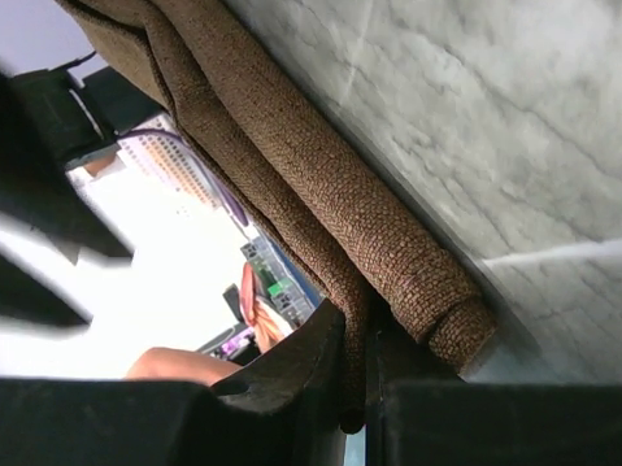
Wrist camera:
left or right for the cloth at <147, 12> Left.
Teleop check — nudging the hand 10 cm forward, would it still be short of the cloth at <147, 12>? Reply YES or NO. NO.
